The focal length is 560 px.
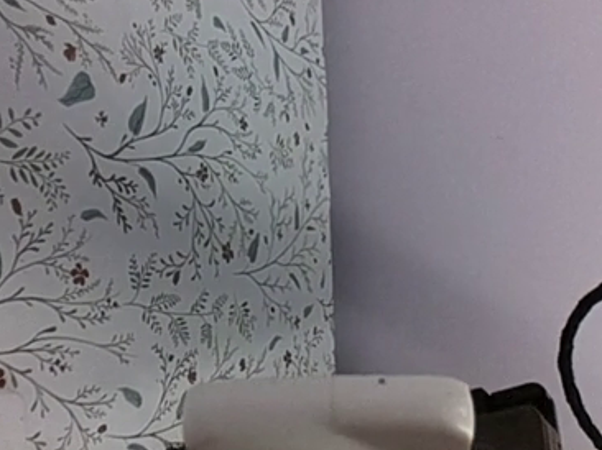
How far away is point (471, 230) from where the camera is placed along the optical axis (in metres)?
0.735

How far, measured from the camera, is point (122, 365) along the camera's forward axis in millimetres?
355

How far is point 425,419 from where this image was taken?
89 mm

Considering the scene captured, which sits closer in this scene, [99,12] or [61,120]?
[61,120]

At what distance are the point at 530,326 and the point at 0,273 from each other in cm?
64.3

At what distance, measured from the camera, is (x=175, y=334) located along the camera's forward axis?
413 mm

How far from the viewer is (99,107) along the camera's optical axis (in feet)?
1.137

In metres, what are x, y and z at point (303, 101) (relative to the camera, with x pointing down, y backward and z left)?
(-0.151, -0.670, -0.003)

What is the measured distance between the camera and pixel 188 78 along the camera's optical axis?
1.454ft

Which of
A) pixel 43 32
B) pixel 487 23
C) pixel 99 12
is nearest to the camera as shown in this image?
pixel 43 32

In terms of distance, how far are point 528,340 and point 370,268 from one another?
0.794 ft

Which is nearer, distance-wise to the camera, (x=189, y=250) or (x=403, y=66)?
(x=189, y=250)

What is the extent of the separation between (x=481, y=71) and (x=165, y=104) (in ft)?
1.624

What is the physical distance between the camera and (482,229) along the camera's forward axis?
72.9 cm

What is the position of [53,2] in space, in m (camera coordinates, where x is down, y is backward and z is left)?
(-0.134, -0.303, 0.154)

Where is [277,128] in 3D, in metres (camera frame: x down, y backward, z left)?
(-0.103, -0.597, 0.026)

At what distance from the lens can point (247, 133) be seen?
53.7 centimetres

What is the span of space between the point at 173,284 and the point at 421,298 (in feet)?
1.427

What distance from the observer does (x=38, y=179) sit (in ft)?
0.976

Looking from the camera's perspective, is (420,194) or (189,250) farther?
(420,194)

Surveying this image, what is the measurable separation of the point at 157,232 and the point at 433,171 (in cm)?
46.4

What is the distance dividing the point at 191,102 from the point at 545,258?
50.4 cm

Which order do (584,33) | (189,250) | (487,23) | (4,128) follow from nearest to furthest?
1. (4,128)
2. (189,250)
3. (584,33)
4. (487,23)
